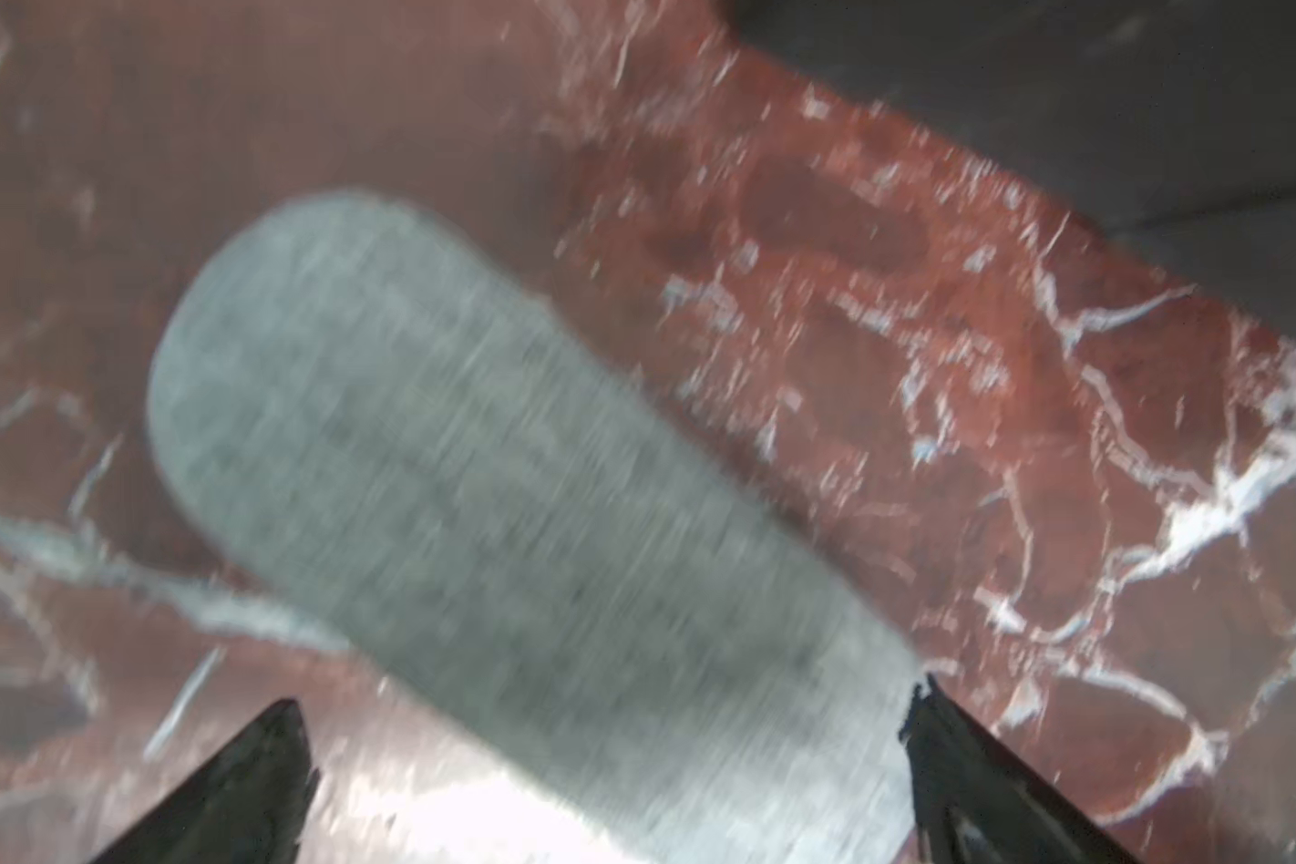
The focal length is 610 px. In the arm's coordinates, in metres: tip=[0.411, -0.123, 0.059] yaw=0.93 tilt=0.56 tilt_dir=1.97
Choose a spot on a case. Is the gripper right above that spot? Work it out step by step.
Case: pixel (512, 530)
Going straight down, the gripper lands at: (554, 624)
Error right in the image ≈ -0.009 m
Error up in the image ≈ 0.020 m
Image right, in the arm's axes = (cos(yaw), sin(yaw)) = (cos(0.93), sin(0.93)) = (0.598, 0.802)
Image up, in the arm's axes = (-sin(yaw), cos(yaw)) = (-0.802, 0.598)
Move = error right · image right + error up · image up = -0.009 · (0.598, 0.802) + 0.020 · (-0.802, 0.598) = (-0.021, 0.005) m
New position = tip + move = (0.411, -0.123) + (-0.021, 0.005) = (0.390, -0.118) m
Distance to move = √((-0.021)² + 0.005²) = 0.022 m
Lined up (within 0.02 m)? 0.022 ≥ 0.02, so no
